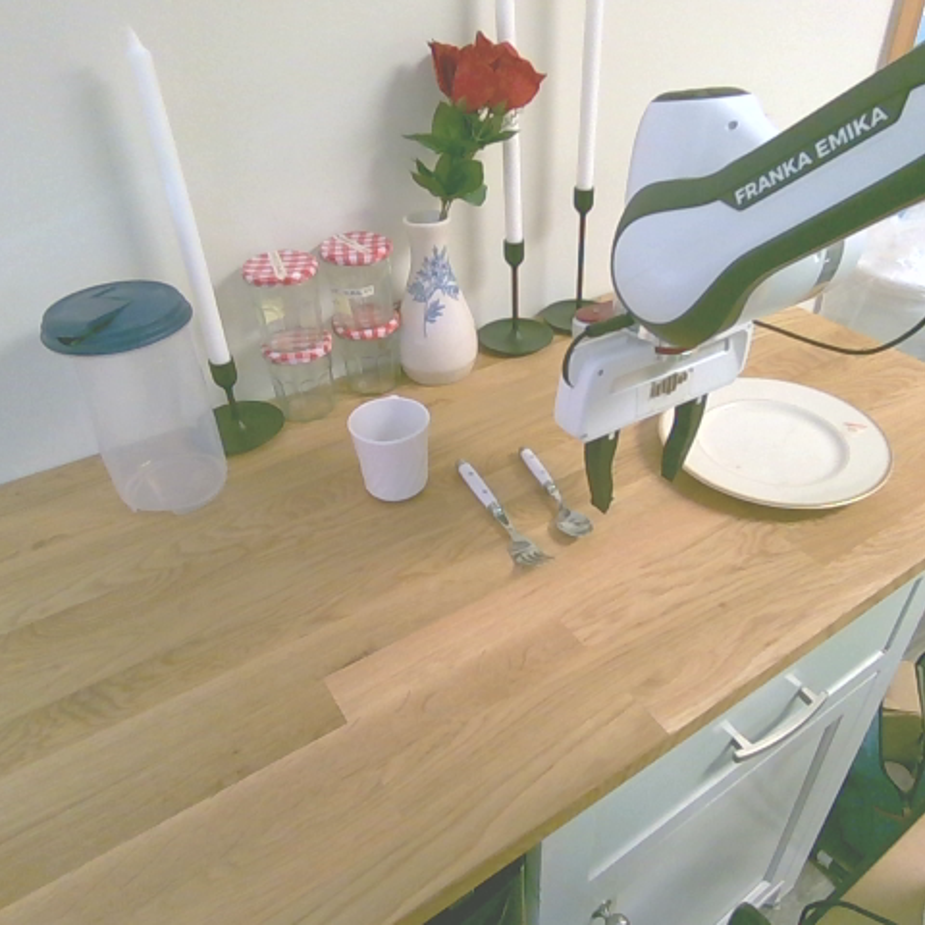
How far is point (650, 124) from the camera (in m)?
0.523
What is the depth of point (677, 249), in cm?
42.8
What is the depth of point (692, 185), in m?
0.422
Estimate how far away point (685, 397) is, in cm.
66.3
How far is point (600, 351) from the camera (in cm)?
58.3
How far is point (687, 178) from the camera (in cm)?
51.8
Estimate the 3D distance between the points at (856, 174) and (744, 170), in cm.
5.8
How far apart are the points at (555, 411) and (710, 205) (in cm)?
23.7
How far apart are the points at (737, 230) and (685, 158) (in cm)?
13.5
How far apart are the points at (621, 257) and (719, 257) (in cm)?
6.8
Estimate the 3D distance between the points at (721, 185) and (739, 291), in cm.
5.7
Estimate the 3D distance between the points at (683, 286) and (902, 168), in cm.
12.4
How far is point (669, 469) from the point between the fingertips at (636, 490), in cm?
4.1
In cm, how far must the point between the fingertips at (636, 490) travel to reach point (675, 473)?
4.2
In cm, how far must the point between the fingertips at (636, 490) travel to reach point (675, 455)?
4.9
